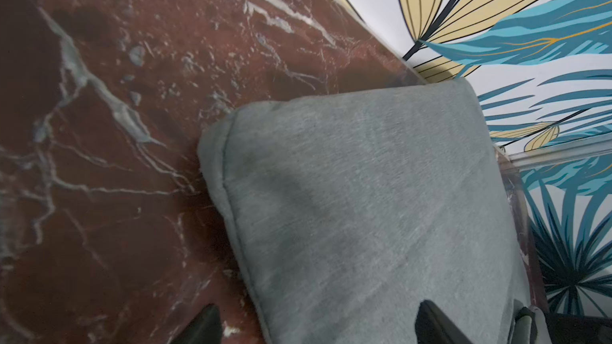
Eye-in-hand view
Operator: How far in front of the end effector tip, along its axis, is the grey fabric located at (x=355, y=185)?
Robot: The grey fabric located at (x=355, y=185): 0.06 m.
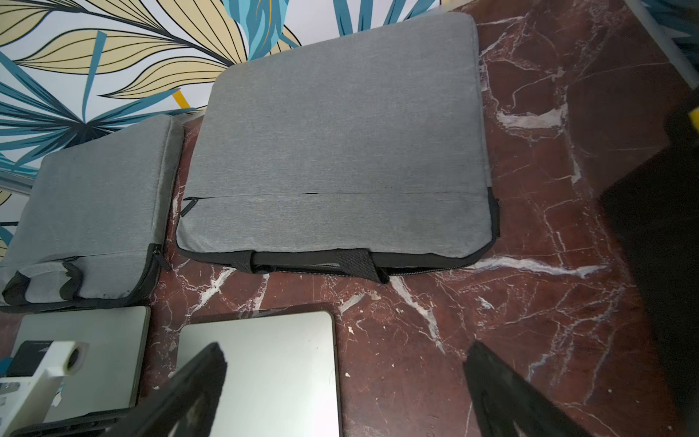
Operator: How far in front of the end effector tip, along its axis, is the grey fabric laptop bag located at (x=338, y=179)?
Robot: The grey fabric laptop bag located at (x=338, y=179): 0.21 m.
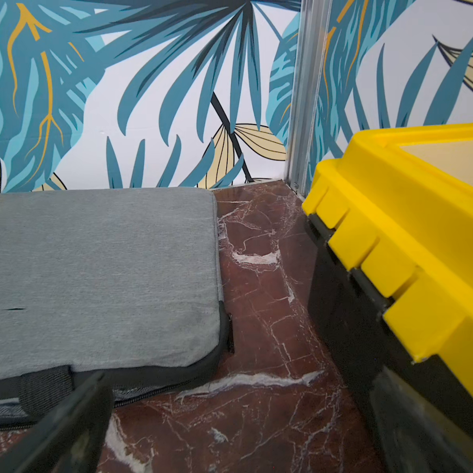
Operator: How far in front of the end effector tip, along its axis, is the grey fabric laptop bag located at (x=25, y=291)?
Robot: The grey fabric laptop bag located at (x=25, y=291): 0.15 m.
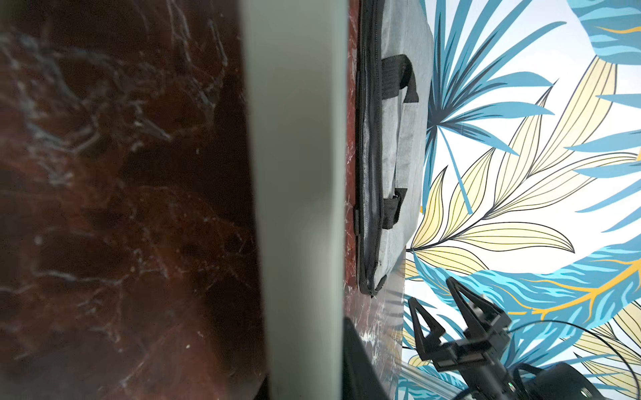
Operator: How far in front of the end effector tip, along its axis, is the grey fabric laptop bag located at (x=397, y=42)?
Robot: The grey fabric laptop bag located at (x=397, y=42): 0.25 m.
